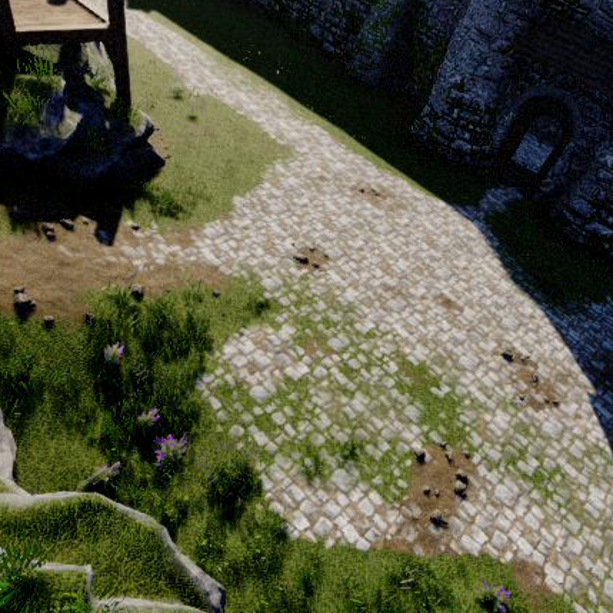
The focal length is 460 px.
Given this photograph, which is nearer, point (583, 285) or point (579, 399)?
point (579, 399)

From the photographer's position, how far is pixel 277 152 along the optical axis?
1938 centimetres

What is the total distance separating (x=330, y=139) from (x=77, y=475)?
692 inches

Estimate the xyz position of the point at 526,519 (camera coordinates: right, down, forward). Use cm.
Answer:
(500, 484, 989)

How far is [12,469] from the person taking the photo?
7.72 metres

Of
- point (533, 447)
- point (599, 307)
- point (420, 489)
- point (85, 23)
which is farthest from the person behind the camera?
point (599, 307)

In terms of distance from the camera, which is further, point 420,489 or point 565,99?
point 565,99

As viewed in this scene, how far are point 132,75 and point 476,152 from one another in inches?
642

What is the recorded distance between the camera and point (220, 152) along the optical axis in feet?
60.4

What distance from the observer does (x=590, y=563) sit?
943cm

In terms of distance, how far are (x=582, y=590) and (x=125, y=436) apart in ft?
33.0

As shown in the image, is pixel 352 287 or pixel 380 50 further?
pixel 380 50

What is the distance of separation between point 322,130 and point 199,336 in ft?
45.3

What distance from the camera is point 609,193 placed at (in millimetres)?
19333

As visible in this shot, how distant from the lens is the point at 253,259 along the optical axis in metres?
14.3

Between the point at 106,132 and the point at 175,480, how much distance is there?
10673 millimetres

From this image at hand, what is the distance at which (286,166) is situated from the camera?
737 inches

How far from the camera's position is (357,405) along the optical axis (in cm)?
1120

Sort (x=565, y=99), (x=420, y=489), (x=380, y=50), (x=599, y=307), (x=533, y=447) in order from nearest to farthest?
(x=420, y=489) < (x=533, y=447) < (x=599, y=307) < (x=565, y=99) < (x=380, y=50)

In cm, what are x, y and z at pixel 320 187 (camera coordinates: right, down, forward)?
(57, -449, 1813)

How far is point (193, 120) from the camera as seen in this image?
19711 mm

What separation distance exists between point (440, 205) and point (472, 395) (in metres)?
9.85

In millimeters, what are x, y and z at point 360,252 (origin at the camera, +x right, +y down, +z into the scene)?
(1860, -1779, 15752)
